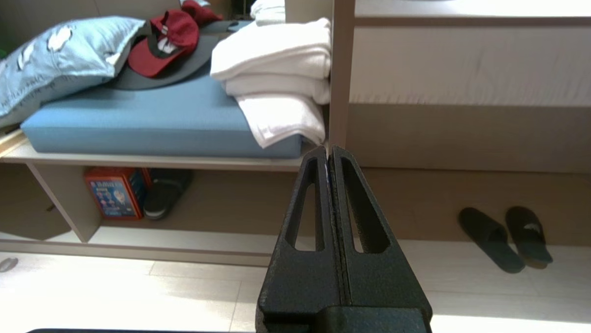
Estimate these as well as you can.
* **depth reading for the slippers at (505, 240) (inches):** 42.0
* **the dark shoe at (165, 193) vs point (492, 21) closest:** point (492, 21)
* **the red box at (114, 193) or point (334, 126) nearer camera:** point (334, 126)
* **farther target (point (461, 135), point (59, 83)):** point (461, 135)
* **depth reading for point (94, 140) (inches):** 32.0
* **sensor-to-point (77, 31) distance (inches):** 32.8
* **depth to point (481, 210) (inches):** 46.9
